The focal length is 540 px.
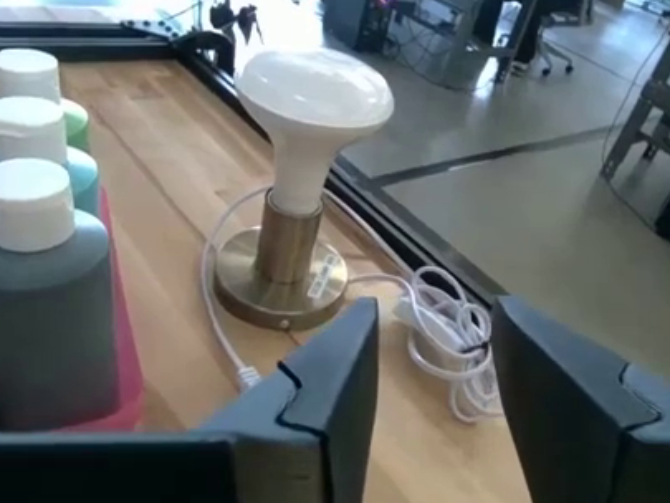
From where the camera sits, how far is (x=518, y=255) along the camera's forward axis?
2.072 m

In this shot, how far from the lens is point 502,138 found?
2.949 m

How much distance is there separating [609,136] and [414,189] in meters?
1.818

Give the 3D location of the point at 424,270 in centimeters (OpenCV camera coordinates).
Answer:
(7.0, 1.4, 41.1)

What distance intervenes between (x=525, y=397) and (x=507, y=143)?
119.45 inches

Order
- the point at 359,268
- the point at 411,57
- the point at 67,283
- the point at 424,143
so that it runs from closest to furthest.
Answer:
the point at 67,283, the point at 359,268, the point at 424,143, the point at 411,57

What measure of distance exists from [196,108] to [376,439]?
43.4cm

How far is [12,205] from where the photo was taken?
18.5 cm

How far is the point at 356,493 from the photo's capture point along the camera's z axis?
8.1cm

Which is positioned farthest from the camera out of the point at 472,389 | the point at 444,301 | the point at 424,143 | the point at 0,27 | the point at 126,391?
the point at 424,143

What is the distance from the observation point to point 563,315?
1.831 metres

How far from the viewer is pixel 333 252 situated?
17.01 inches

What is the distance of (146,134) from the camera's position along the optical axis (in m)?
0.552

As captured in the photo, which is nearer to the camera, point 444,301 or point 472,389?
point 472,389

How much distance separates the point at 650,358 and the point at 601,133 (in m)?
2.047

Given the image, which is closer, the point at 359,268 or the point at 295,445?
the point at 295,445

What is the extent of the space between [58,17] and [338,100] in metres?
0.579

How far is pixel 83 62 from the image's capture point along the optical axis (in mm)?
650

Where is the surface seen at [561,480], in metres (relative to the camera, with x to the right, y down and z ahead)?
(0.032, 0.032, 0.072)

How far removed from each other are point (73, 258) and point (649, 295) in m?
2.271

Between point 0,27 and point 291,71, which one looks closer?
point 291,71

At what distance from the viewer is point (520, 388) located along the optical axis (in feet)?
0.283

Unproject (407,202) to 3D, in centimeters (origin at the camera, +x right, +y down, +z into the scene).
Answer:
(30.7, -20.4, 221.8)
